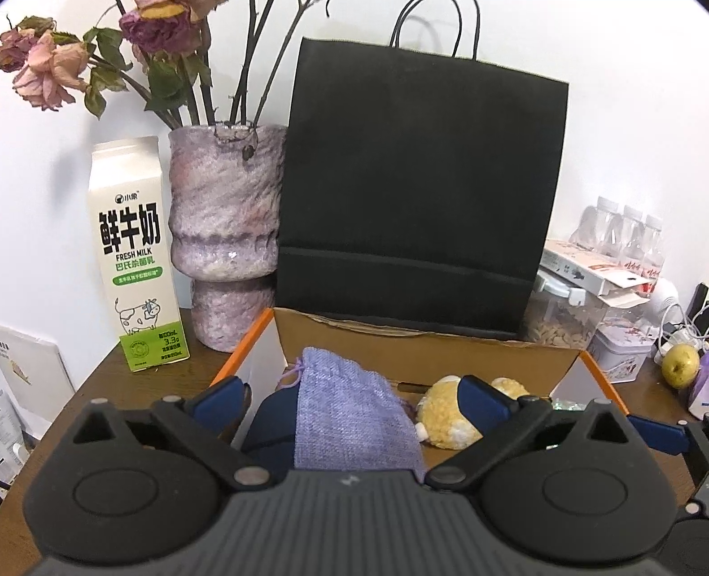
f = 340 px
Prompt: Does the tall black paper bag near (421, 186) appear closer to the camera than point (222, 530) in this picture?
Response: nope

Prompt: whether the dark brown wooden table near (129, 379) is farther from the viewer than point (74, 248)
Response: nope

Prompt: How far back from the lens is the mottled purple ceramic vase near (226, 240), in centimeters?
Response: 28.5 centimeters.

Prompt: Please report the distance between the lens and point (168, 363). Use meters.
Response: 0.317 meters or so.

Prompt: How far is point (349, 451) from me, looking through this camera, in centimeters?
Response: Around 19.3 centimeters.

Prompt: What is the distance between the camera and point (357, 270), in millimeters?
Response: Looks like 313 millimeters.

